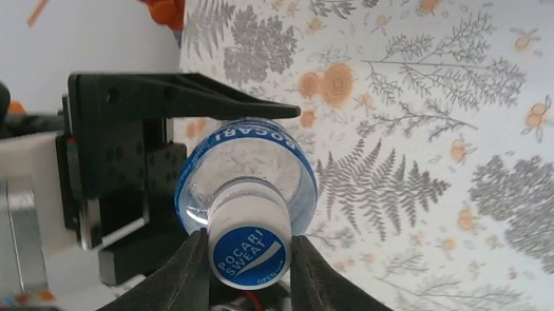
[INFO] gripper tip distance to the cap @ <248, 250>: 18 mm.
